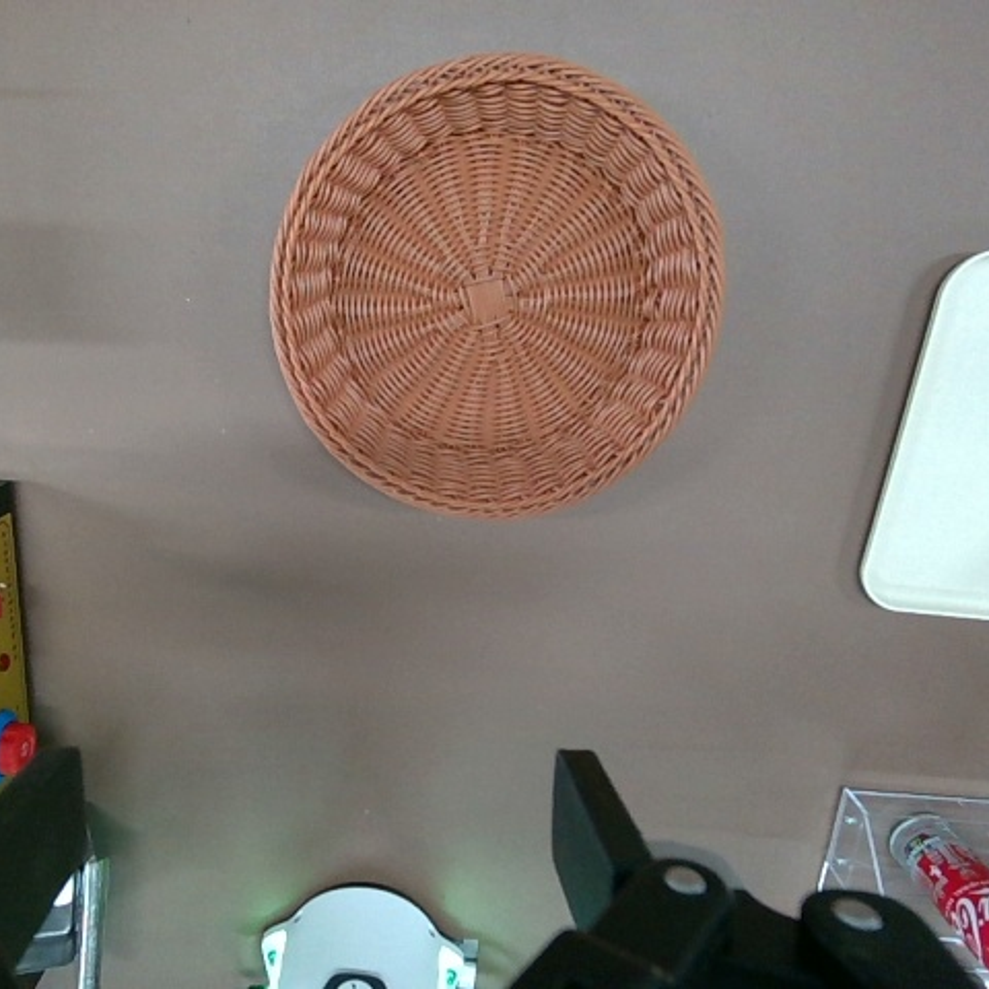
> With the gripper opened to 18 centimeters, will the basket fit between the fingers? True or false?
False.
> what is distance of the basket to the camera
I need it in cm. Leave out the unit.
55.3
